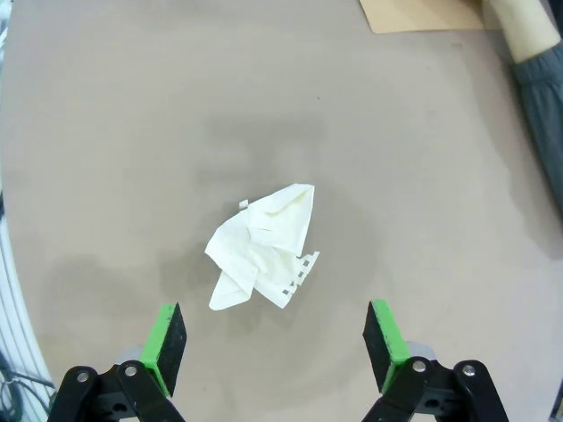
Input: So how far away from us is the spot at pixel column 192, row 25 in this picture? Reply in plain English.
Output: From where the picture was taken, the spot at pixel column 192, row 25 is about 20.8 cm away.
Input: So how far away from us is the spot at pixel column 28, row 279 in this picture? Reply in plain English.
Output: From where the picture was taken, the spot at pixel column 28, row 279 is about 21.1 cm away.
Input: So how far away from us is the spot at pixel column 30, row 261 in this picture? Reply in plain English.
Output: From where the picture was taken, the spot at pixel column 30, row 261 is about 21.1 cm away.
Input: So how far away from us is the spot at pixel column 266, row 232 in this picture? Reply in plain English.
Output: From where the picture was taken, the spot at pixel column 266, row 232 is about 21.4 cm away.
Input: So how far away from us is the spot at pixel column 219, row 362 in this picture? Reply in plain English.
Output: From where the picture was taken, the spot at pixel column 219, row 362 is about 23.0 cm away.
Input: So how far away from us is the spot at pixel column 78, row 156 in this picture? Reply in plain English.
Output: From where the picture was taken, the spot at pixel column 78, row 156 is about 20.9 cm away.
